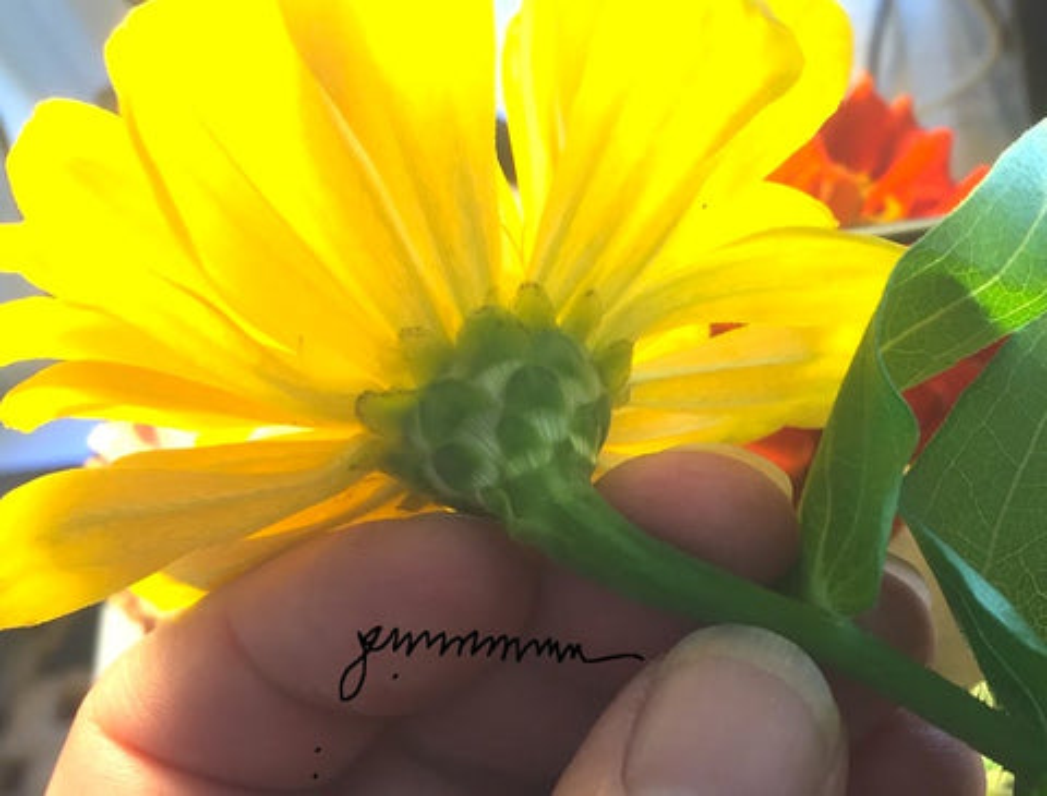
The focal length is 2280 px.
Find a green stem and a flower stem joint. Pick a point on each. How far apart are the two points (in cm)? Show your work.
Green stem: pixel (755, 605), depth: about 15.5 cm
Flower stem joint: pixel (502, 411), depth: about 15.8 cm
Difference in the image plane: about 2.2 cm
Depth difference = 15.8 - 15.5 = 0.3 cm
Distance = sqrt(difference in the image plane^2 + depth difference^2) = sqrt(2.2^2 + 0.3^2) = 2.2 cm
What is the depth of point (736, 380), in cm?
17.1
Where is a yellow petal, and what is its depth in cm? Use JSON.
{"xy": [764, 284], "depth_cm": 16.1}
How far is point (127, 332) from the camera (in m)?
0.155
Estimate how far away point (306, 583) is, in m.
0.170
